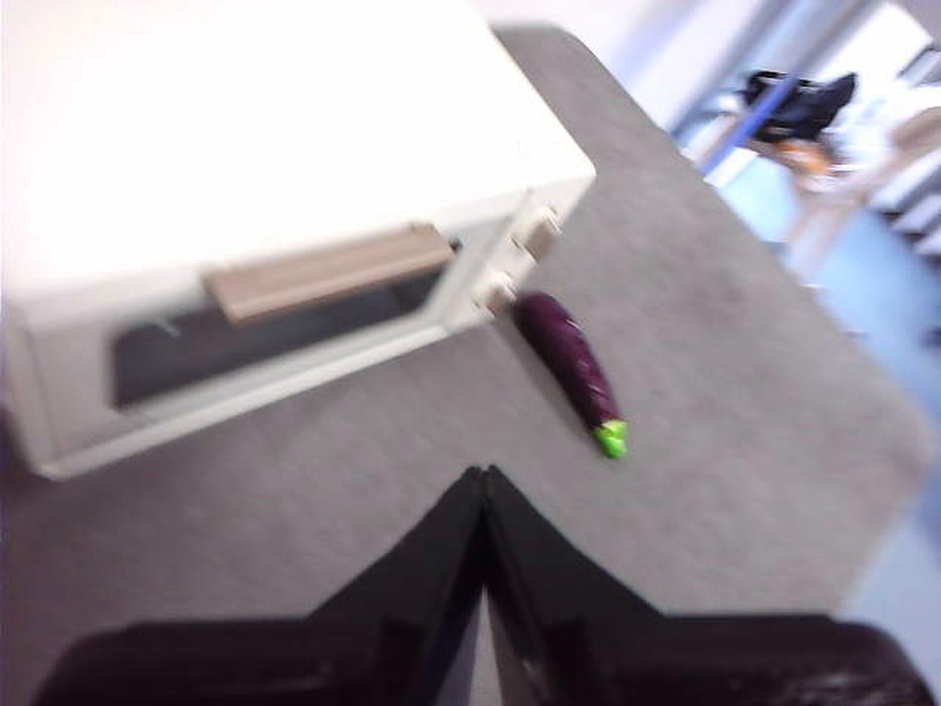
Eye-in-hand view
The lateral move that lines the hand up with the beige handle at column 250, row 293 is 0.109 meters to the left.
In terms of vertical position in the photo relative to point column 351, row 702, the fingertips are further up.
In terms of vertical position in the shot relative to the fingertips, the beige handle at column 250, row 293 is further up.
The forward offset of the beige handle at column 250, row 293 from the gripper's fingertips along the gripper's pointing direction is 0.197 meters.
